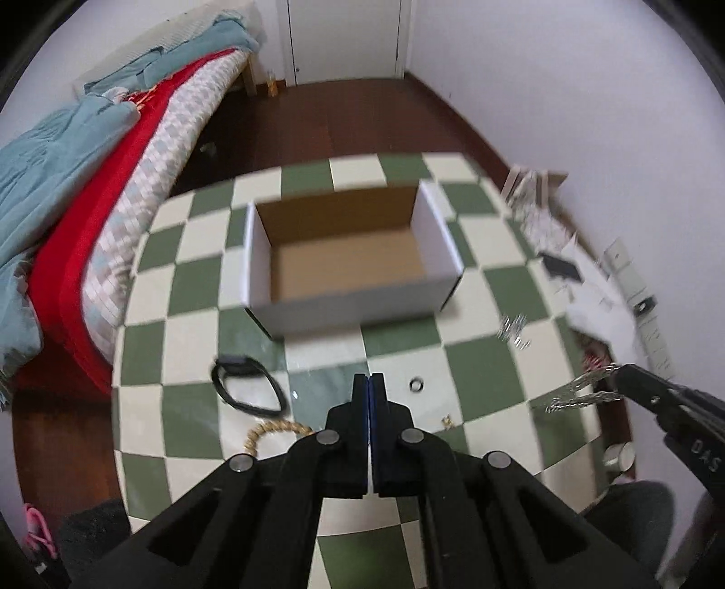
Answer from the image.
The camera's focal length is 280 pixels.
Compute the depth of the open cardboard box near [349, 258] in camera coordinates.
30.5 cm
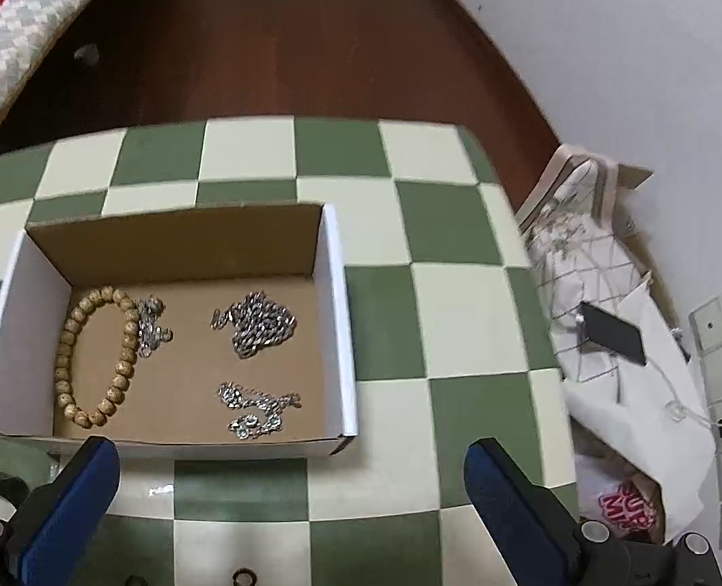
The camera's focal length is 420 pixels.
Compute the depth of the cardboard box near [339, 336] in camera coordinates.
18.1 cm
